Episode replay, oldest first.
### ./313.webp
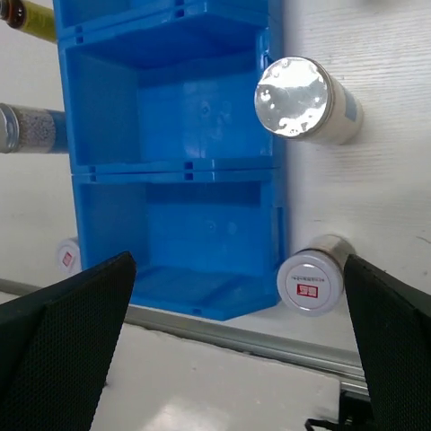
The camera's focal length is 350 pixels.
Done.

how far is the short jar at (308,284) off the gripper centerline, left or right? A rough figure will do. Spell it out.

right: fifty-seven millimetres

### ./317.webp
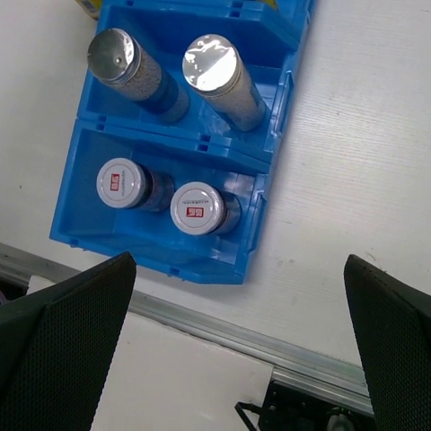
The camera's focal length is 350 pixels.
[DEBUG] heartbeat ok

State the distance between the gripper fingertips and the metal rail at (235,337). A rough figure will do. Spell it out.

three hundred seventy-one millimetres

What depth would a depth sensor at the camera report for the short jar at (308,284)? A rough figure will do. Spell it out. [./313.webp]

three hundred twenty-eight millimetres

